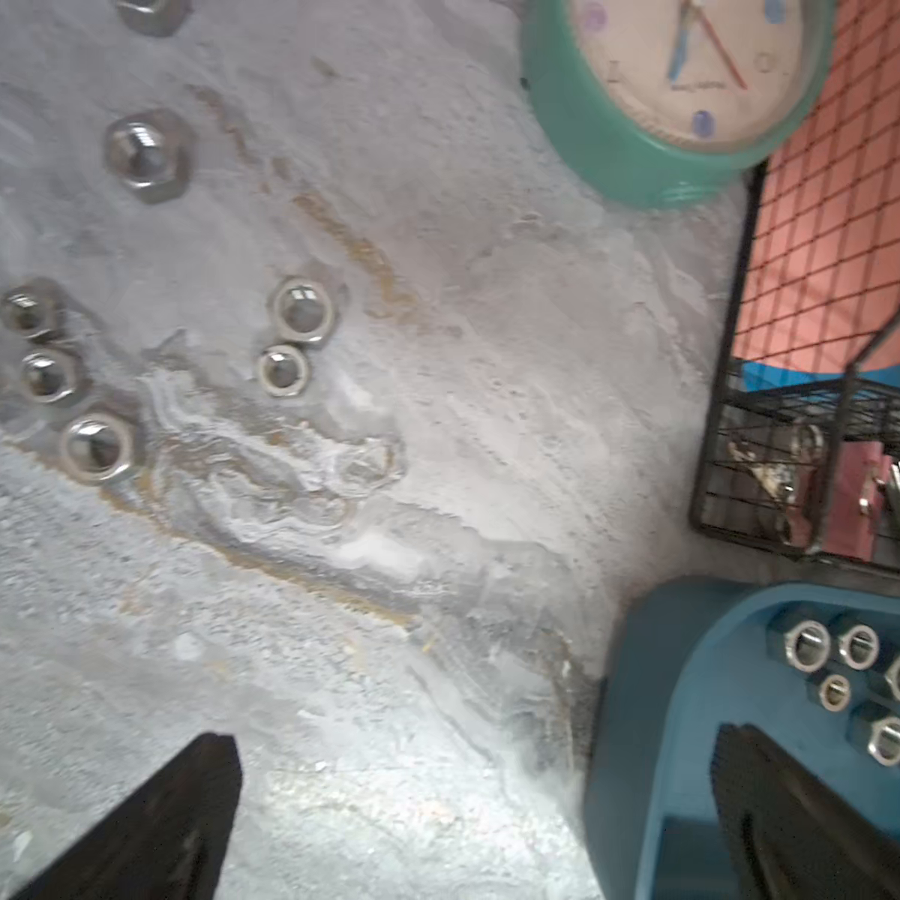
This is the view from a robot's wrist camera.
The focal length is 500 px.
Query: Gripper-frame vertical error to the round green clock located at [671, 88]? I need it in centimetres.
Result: 12.0 centimetres up
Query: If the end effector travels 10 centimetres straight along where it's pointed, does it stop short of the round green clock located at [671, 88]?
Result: Yes
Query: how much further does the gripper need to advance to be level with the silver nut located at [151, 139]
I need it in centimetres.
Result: 15.2 centimetres
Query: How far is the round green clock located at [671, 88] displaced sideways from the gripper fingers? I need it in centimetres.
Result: 7.6 centimetres right
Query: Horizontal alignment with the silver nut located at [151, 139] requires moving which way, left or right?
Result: Left
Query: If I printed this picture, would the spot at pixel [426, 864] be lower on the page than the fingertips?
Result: Yes
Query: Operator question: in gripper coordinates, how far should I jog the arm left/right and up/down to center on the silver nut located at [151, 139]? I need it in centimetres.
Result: 11.8 centimetres left / 10.3 centimetres up
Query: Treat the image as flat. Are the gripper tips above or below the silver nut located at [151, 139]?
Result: Below
